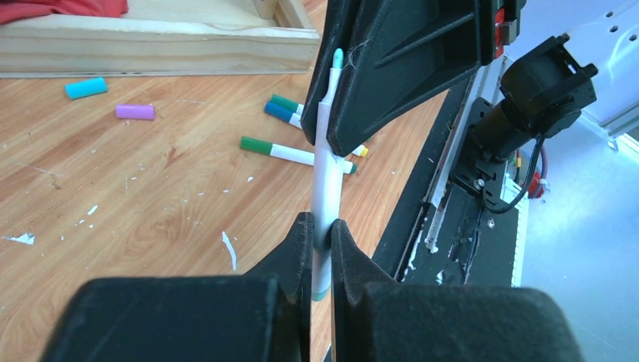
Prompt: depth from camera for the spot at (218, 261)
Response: 258 mm

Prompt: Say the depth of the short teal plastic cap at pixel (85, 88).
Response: 282 mm

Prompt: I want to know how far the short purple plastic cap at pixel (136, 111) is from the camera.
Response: 289 mm

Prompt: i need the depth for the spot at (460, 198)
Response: 394 mm

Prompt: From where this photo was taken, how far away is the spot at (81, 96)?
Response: 283 mm

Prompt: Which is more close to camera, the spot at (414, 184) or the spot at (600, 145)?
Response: the spot at (414, 184)

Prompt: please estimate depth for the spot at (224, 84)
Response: 352 mm

